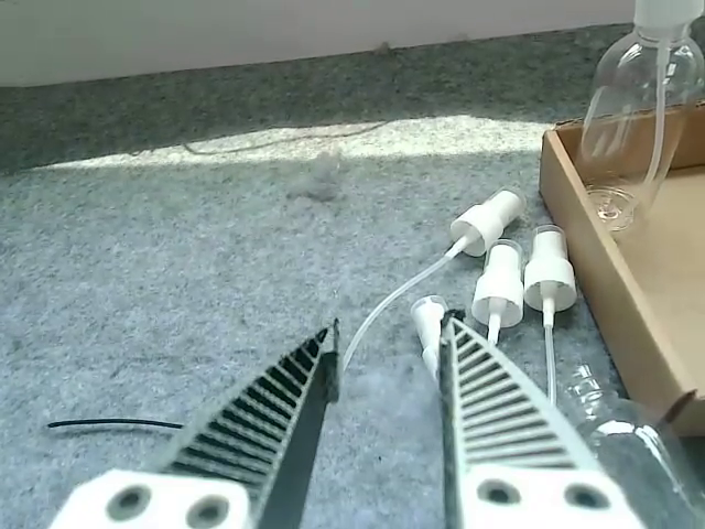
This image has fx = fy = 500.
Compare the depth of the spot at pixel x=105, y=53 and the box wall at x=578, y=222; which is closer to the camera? The box wall at x=578, y=222
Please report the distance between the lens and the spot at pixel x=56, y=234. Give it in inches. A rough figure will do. ~13 inches
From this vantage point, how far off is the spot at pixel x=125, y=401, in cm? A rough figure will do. ~24 centimetres
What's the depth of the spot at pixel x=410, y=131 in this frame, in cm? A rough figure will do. ~34 centimetres
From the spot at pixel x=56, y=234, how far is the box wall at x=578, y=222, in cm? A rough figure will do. ~32 centimetres
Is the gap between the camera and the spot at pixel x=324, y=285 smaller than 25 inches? Yes
